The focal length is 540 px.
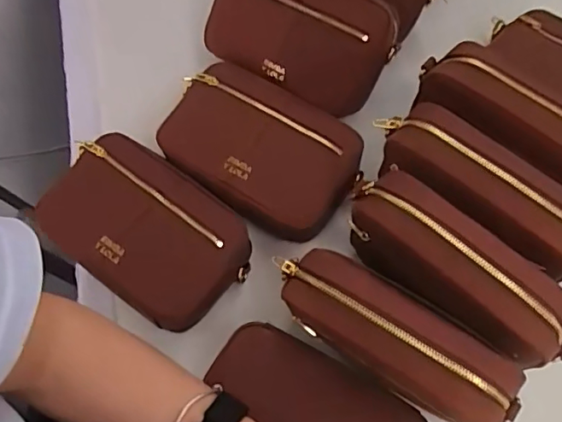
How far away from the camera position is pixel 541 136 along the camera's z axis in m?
0.466

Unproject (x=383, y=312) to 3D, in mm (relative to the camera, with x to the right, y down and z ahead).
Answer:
(76, 76, 404)

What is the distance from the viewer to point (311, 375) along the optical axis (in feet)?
1.533

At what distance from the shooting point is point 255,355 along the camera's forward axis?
0.468m

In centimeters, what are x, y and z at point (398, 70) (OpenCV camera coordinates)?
(13.7, -16.4, 63.1)

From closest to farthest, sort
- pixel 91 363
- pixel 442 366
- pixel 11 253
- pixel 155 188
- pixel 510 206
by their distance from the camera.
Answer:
pixel 11 253
pixel 91 363
pixel 442 366
pixel 510 206
pixel 155 188

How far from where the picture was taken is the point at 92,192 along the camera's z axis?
51.6 centimetres

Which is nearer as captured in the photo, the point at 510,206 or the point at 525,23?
the point at 510,206

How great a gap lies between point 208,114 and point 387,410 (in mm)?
321

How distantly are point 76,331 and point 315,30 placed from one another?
1.169 ft

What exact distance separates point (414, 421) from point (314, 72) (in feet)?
1.131

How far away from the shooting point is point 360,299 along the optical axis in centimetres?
41.2

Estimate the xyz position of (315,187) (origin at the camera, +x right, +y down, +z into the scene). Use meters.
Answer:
(0.033, -0.022, 0.513)

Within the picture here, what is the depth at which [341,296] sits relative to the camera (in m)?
0.415

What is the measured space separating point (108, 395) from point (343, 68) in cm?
37.6

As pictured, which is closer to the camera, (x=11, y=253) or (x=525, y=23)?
(x=11, y=253)

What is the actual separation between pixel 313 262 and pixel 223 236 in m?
0.098

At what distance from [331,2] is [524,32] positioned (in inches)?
7.95

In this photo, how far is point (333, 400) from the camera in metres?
0.463

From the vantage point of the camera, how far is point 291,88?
572 millimetres

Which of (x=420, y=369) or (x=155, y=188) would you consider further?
(x=155, y=188)

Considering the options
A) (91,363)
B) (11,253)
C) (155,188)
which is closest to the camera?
(11,253)

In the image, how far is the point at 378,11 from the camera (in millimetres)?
512
